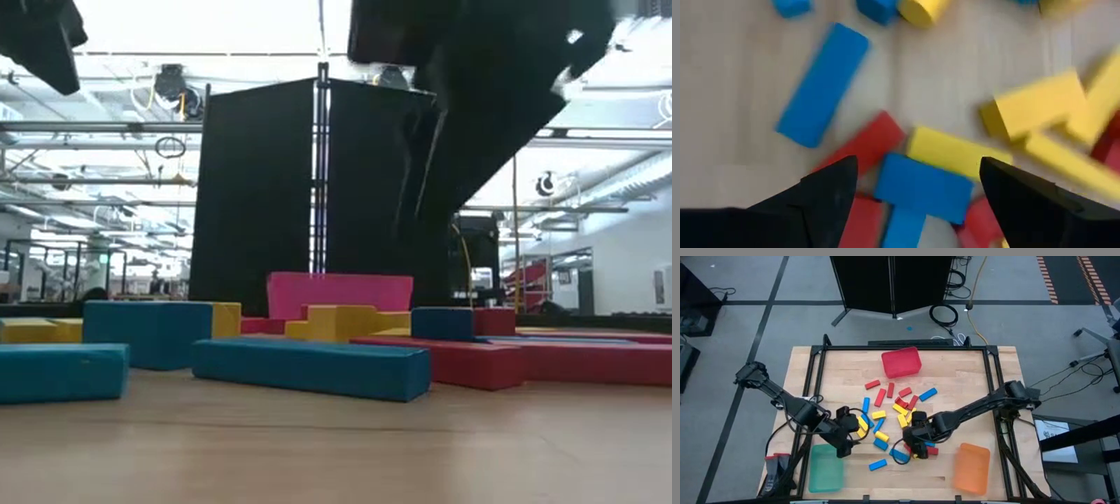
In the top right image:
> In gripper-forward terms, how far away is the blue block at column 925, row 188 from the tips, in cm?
2.5 cm.
